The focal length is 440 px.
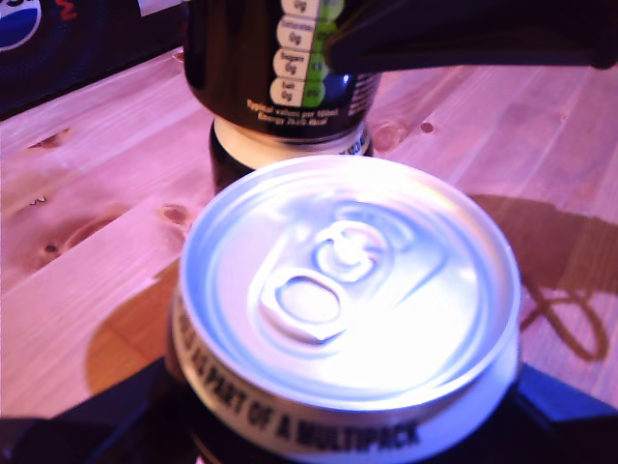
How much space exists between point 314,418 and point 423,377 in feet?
0.06

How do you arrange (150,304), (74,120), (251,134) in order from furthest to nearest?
(74,120), (150,304), (251,134)

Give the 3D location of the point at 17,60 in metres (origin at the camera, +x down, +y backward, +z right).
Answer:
(-0.119, -0.294, -0.200)

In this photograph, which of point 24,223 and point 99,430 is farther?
point 24,223

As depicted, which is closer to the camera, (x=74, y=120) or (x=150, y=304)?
(x=150, y=304)

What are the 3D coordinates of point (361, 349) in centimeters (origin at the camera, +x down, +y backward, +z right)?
(1.9, -7.6, 0.8)

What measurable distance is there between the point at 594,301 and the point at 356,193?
231 millimetres

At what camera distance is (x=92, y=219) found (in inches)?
10.24

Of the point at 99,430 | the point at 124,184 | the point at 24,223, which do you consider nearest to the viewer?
the point at 99,430

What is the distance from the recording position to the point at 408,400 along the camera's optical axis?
2.56 inches

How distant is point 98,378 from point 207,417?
0.16 m

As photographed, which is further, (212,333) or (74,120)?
(74,120)

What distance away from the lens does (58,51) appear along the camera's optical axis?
31.2 centimetres

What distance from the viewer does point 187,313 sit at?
0.07m

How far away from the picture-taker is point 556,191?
0.32 meters

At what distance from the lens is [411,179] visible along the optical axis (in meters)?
0.09

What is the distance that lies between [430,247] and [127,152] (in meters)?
0.27

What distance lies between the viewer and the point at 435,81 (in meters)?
0.41

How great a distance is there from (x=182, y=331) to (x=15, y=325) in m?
0.19

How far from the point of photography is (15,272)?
23.2 centimetres

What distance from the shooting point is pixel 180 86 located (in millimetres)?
357

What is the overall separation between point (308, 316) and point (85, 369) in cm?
16.8

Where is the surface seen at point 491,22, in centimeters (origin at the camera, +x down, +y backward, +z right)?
(-6.1, -12.4, 5.0)
